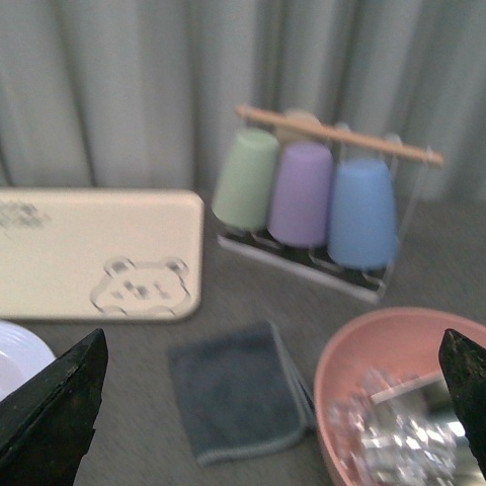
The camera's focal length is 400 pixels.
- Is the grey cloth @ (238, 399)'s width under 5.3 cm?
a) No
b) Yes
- a
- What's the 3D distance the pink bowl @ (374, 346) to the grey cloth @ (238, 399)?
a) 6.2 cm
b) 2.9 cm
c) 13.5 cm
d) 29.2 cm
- c
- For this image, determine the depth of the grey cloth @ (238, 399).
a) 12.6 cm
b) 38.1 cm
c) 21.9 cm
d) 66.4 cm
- b
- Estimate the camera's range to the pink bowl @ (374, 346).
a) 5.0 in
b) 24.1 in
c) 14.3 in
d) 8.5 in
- c
